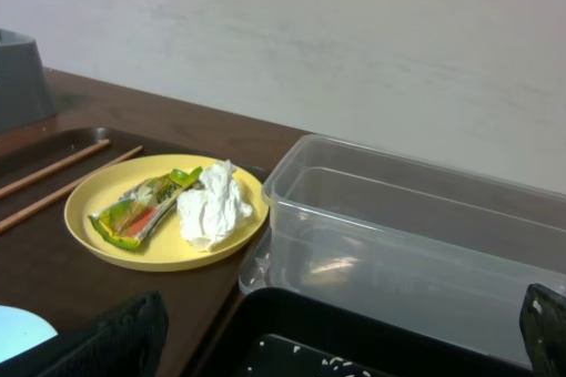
Query: Find the depth of the brown serving tray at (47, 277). [meters] A rough figure will do.
Result: 0.28 m.
Query: whats the distance gripper tips -> the plate at (168, 254)
[meters] A rough figure will do.
Result: 0.27 m.
Query: Lateral offset direction of the brown serving tray relative to the TCP: left or right?
Result: Left.
